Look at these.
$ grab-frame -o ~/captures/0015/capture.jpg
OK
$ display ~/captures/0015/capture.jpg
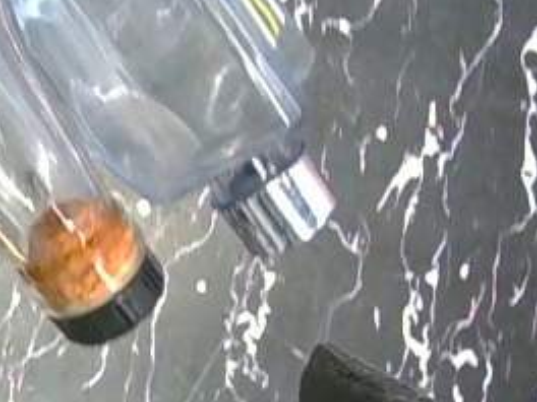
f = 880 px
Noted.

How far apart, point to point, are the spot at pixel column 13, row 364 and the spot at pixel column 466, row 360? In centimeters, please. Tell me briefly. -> Close to 25.3 centimeters.
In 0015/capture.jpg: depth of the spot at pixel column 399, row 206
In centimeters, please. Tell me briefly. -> Approximately 48.8 centimeters.
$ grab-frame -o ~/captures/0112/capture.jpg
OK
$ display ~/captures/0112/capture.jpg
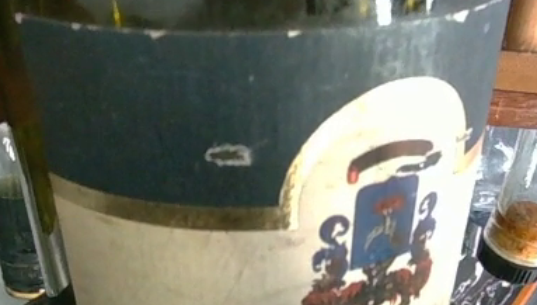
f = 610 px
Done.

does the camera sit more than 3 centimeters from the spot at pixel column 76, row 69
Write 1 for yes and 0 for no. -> 1
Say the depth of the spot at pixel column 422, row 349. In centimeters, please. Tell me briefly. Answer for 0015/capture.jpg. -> The spot at pixel column 422, row 349 sits about 49.7 centimeters away.
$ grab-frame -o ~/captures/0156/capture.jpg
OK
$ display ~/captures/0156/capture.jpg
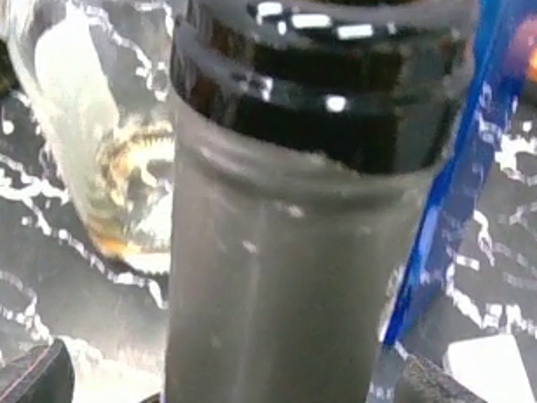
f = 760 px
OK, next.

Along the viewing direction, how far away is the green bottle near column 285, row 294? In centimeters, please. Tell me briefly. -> 8.1 centimeters or so.
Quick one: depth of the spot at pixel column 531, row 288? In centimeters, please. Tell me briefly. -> 37.3 centimeters.
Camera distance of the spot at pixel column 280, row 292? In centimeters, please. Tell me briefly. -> Somewhere near 8.1 centimeters.
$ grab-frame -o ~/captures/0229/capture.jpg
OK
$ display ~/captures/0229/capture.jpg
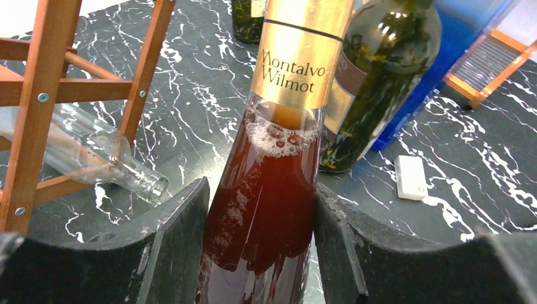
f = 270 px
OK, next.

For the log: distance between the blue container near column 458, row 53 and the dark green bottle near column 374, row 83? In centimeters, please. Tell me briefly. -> It comes to 8.4 centimeters.
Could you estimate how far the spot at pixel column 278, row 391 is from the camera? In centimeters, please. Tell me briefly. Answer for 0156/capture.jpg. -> Roughly 8.9 centimeters.
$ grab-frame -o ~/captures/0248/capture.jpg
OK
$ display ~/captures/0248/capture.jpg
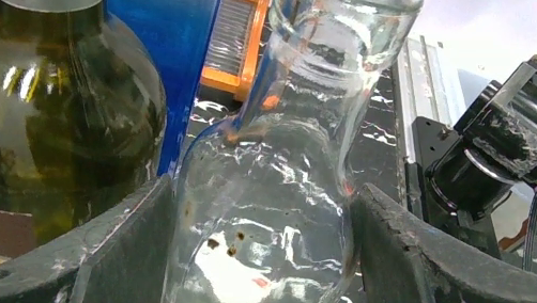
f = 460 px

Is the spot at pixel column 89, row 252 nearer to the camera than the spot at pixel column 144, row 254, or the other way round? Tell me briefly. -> The spot at pixel column 89, row 252, I think.
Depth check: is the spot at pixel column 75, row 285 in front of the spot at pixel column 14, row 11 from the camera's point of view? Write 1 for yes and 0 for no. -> 1
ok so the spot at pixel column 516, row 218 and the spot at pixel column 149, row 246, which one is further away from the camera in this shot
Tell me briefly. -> The spot at pixel column 516, row 218 is farther.
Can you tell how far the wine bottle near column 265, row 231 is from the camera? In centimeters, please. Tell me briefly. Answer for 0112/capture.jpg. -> I'd say 7.3 centimeters.
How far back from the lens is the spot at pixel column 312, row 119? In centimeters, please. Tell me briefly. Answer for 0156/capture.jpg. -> Close to 6.9 centimeters.
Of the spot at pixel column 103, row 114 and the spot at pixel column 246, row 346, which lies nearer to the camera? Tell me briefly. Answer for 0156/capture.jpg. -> Should be the spot at pixel column 246, row 346.
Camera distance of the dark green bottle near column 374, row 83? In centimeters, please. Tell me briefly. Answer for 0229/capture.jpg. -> Looks like 21.9 centimeters.
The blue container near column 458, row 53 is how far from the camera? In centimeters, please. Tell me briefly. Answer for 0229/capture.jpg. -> That's 23.2 centimeters.
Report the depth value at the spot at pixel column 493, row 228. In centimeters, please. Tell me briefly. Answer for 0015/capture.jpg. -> Maybe 51.8 centimeters.
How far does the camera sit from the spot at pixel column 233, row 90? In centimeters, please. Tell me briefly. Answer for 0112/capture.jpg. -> Looks like 6.7 centimeters.
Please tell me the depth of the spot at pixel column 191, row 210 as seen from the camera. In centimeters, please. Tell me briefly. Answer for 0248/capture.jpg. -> Looks like 13.0 centimeters.
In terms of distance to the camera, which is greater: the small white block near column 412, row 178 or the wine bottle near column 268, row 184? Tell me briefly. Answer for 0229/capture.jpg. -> The small white block, I'd say.
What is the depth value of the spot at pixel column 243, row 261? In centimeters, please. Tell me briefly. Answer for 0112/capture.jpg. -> Somewhere near 7.5 centimeters.
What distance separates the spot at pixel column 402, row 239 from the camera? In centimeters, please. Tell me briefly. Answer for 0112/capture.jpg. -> Maybe 8.0 centimeters.
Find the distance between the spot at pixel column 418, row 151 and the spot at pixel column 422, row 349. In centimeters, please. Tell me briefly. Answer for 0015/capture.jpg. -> approx 10.6 centimeters
